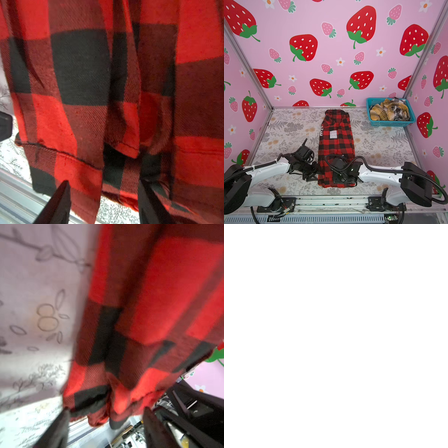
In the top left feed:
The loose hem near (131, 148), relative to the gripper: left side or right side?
right
